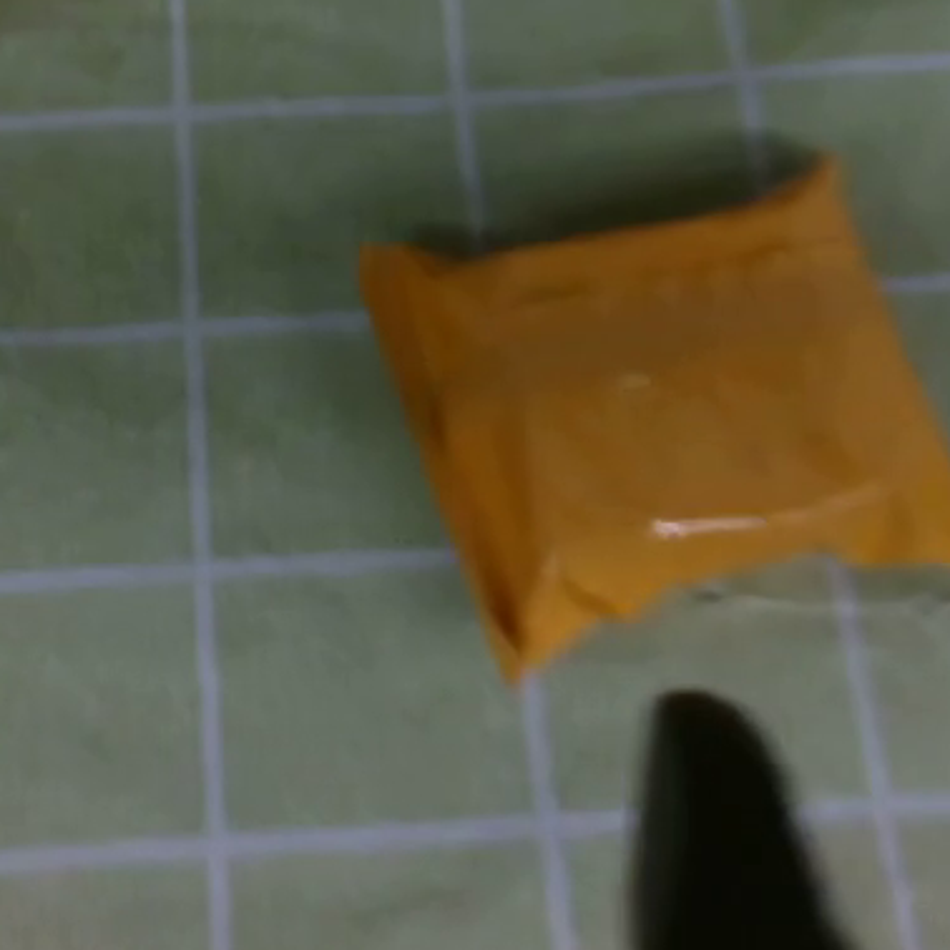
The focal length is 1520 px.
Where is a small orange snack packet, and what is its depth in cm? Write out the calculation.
Pixel: (677, 408)
Opposite edges: (432, 483), (903, 347)
Size in pixels = √((903 - 432)² + (483 - 347)²) = 490 px
Real size ≈ 7.2 cm
Distance = focal length · real size / size in pixels = 1520 · 7.2 / 490 = 22.3 cm
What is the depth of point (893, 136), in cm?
26.0
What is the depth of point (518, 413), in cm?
21.8
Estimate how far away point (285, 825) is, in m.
0.22
